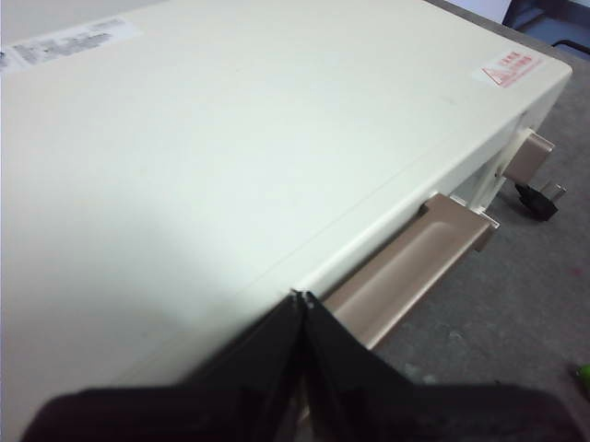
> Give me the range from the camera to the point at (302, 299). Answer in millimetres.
Close to 122 mm.
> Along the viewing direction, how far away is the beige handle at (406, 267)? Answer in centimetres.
It's 16.3 cm away.
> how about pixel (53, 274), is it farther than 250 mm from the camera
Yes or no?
no
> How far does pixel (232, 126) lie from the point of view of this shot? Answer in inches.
It's about 7.4 in away.
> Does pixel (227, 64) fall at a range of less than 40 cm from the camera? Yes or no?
yes
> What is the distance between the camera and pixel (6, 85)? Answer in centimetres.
19.7 cm.
